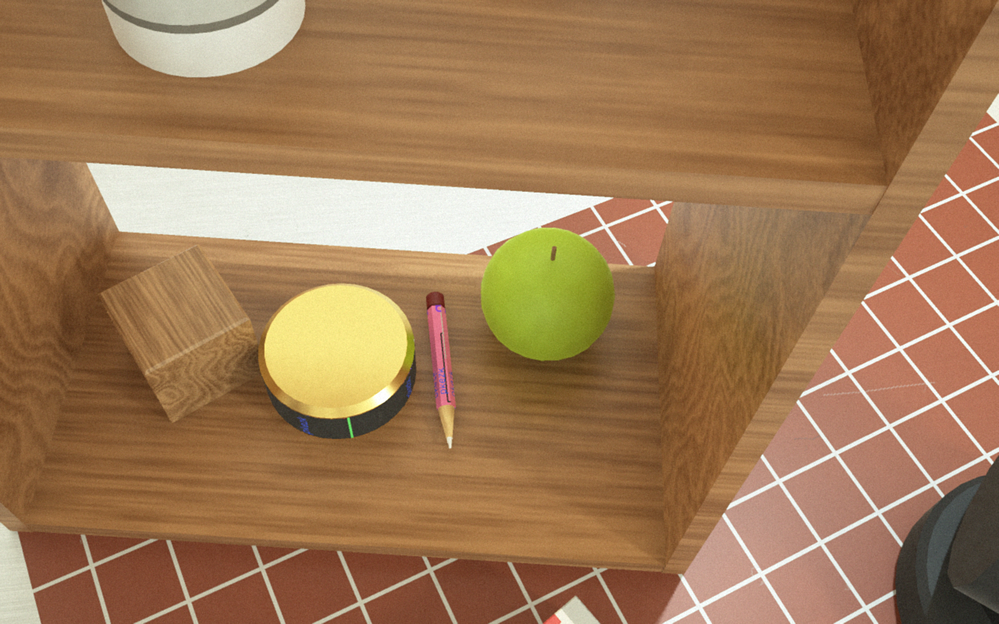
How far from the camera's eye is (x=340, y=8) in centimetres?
27.6

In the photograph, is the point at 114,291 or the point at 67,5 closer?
the point at 67,5

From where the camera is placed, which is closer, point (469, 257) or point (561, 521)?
point (561, 521)

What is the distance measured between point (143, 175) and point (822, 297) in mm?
495

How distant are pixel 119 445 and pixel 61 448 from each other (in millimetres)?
31

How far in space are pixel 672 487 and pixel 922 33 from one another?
0.315m

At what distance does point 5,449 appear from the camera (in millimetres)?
485

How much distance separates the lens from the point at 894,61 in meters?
0.250

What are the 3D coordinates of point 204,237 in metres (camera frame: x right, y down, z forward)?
(-0.183, -0.046, 0.611)

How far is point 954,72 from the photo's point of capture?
0.711ft

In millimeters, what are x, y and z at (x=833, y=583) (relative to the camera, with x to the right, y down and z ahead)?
(178, 144, 523)

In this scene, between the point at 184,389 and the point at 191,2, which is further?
the point at 184,389

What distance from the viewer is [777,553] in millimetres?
530

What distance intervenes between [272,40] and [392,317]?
0.960 feet

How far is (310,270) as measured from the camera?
60.1 cm

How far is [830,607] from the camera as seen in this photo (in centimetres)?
51.6

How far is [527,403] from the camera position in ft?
1.833
